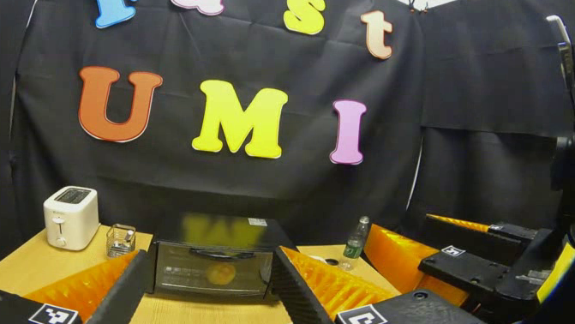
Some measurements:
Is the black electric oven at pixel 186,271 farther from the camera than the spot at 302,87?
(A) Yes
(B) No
B
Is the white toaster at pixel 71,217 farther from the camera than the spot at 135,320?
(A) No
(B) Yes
B
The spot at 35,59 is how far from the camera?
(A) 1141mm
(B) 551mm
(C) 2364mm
B
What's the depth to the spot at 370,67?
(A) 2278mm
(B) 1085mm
B
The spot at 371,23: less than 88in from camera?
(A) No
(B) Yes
B
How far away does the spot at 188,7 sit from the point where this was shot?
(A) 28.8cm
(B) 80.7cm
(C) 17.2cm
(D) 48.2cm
B
